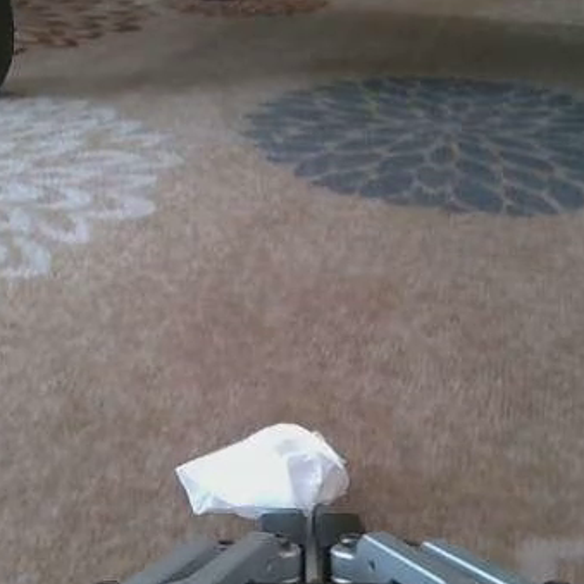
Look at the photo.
The span of the paper from edge to edge is 1.0 in.
The length of the paper is about 1.9 in.
Looking through the camera, the paper is about 8.2 in away.
